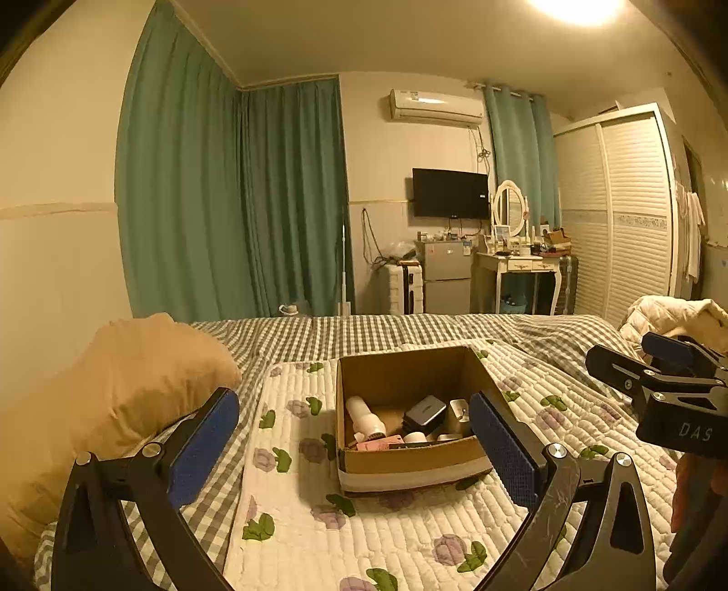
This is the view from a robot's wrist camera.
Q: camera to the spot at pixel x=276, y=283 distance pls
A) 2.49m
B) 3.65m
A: A)
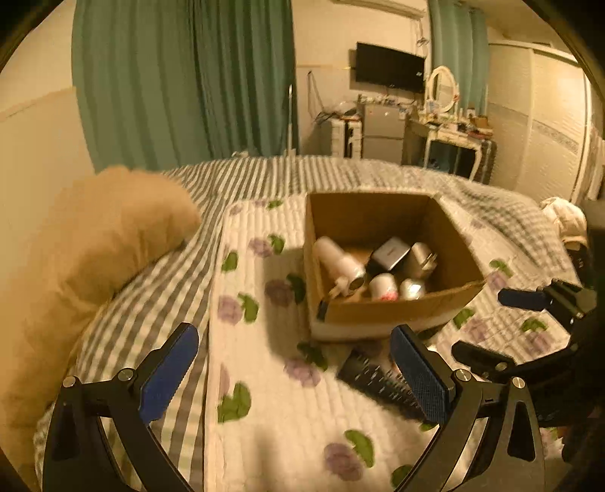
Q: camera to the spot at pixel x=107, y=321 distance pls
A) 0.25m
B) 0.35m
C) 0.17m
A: C)
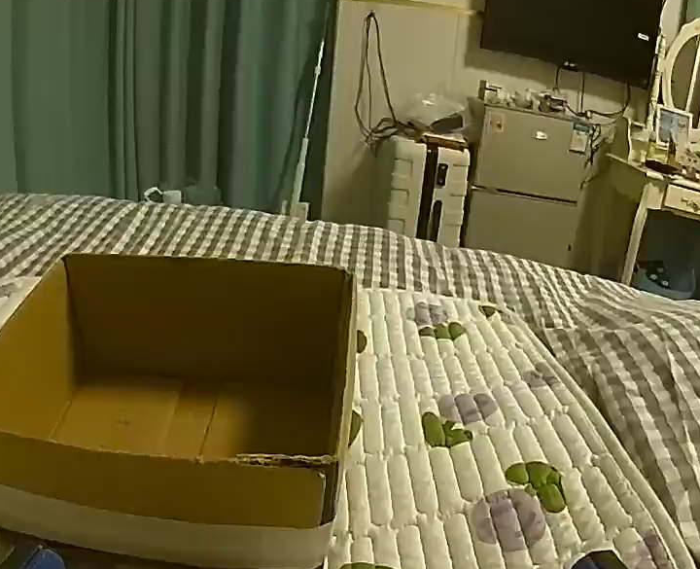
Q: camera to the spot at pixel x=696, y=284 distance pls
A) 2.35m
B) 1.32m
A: A)
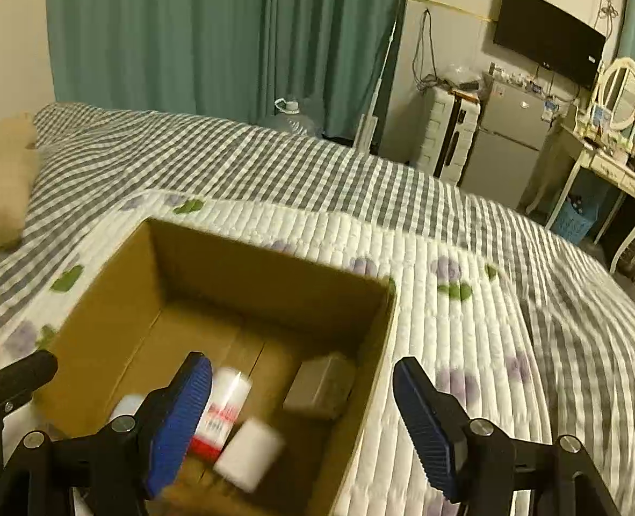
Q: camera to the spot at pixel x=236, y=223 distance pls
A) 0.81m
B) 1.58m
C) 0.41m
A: C)
